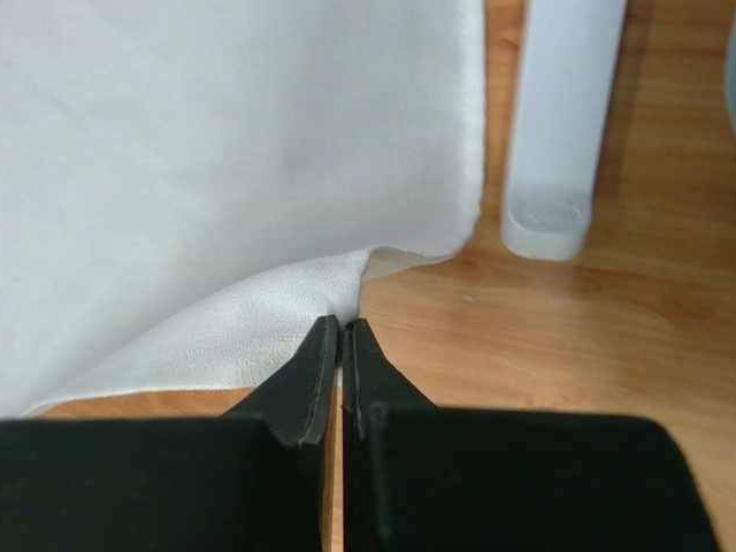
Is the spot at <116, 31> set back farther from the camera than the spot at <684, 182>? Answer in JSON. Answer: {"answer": true}
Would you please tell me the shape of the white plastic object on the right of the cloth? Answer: Long and narrow with rounded corners
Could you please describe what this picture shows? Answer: A dark two-fingered gripper is at the edge of a white cloth on a wooden surface, with a long white plastic object lying nearby.
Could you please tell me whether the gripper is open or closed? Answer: The gripper's fingertips are closed together.
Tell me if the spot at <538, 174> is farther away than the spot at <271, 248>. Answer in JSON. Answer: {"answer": false}
